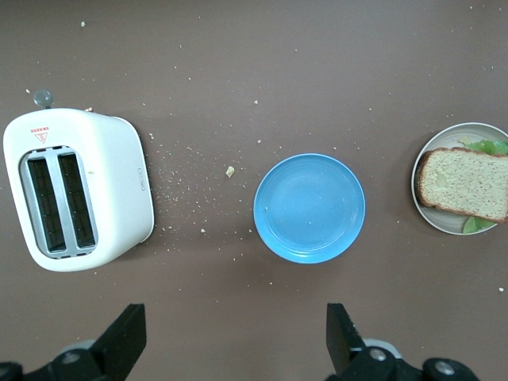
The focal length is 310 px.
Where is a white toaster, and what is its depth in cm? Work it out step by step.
Position in the image: (76, 168)
Opposite edges: (64, 109), (97, 266)
Size in pixels = √((97 - 64)² + (266 - 109)²) = 160 px
Real size ≈ 21.2 cm
Distance from the camera = focal length × real size / size in pixels = 310 × 21.2 / 160 = 41.1 cm
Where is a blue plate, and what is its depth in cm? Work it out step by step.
Position in the image: (309, 202)
Opposite edges: (253, 208), (364, 208)
Size in pixels = 364 - 253 = 111 px
Real size ≈ 19.9 cm
Distance from the camera = focal length × real size / size in pixels = 310 × 19.9 / 111 = 55.6 cm
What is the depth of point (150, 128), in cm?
55.4
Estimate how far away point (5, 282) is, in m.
0.592
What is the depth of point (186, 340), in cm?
60.5
